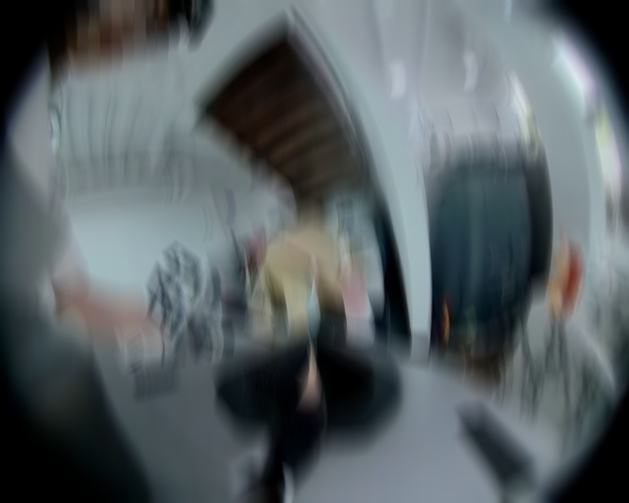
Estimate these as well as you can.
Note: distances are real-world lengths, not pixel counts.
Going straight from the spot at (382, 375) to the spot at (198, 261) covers 286.7cm.
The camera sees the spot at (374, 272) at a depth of 99.7cm.
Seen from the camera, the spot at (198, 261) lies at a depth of 211.7cm.
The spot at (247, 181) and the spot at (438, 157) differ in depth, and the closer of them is the spot at (438, 157).
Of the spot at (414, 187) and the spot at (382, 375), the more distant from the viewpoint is the spot at (414, 187).
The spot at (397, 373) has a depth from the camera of 5.2cm.
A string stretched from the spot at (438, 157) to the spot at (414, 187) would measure 25.6cm.
